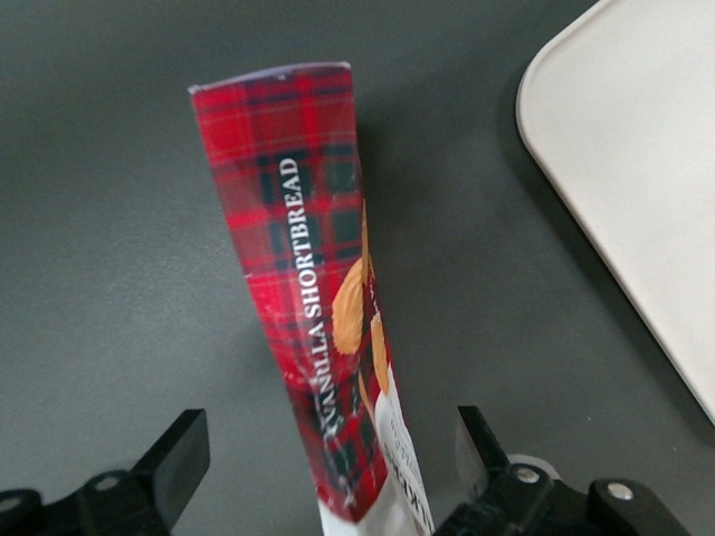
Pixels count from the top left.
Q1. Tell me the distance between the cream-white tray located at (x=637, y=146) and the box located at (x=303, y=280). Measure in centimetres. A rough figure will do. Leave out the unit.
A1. 20

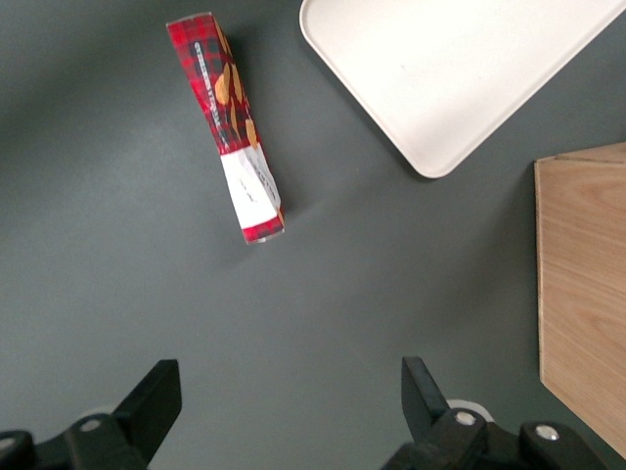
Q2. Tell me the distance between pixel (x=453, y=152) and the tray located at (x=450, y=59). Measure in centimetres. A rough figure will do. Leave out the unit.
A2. 11

